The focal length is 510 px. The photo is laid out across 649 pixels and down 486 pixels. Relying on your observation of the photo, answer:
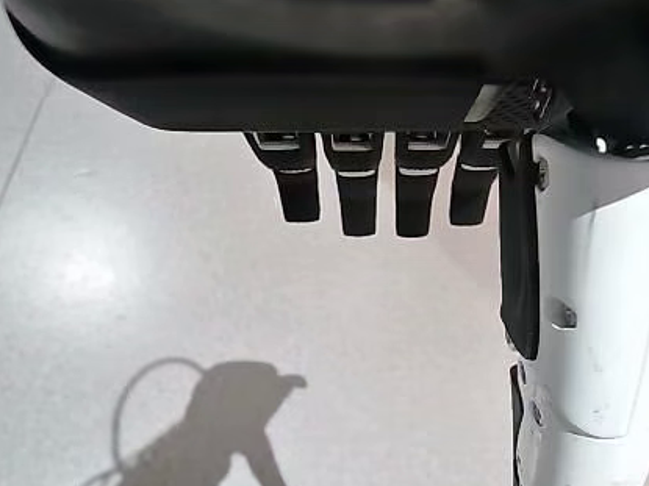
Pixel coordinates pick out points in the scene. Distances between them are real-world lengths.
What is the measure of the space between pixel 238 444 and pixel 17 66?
59.0 centimetres

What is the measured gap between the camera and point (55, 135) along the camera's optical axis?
0.72 m

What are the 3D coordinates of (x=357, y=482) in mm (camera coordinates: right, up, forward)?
(39, -280, 583)

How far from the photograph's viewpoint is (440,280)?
73.9 centimetres

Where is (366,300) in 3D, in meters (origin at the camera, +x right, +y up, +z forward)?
(0.059, -0.080, 0.696)

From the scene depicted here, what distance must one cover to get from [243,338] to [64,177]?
0.30 meters

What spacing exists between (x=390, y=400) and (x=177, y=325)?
277 millimetres

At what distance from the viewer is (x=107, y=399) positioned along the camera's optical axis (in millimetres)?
574

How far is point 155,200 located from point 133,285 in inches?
4.81

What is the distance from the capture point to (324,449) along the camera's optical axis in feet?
1.94

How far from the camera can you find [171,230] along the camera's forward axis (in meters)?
0.69

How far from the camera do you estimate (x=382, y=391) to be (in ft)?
2.10

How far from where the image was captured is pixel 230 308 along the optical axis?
651 millimetres

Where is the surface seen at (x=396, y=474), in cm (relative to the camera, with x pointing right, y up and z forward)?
(8.7, -28.0, 59.6)

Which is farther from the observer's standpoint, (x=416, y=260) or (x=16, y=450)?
(x=416, y=260)

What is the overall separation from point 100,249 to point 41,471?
0.819 ft

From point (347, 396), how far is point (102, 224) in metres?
0.37

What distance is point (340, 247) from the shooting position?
2.388 ft

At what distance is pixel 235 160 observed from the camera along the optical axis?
0.76m
